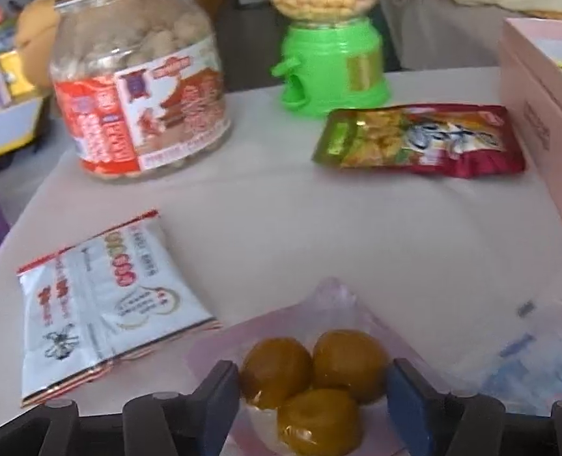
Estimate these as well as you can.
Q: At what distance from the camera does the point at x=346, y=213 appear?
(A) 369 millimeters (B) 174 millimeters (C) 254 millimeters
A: C
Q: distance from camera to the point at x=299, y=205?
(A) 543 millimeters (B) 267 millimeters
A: B
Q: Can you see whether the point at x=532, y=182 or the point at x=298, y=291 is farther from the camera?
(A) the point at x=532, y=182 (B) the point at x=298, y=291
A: A
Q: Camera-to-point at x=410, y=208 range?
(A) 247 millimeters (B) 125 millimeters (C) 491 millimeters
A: A
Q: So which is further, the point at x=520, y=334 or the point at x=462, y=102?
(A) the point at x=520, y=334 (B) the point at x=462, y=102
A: B
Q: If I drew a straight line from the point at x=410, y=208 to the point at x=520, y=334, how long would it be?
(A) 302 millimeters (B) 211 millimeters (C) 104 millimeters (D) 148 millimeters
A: C
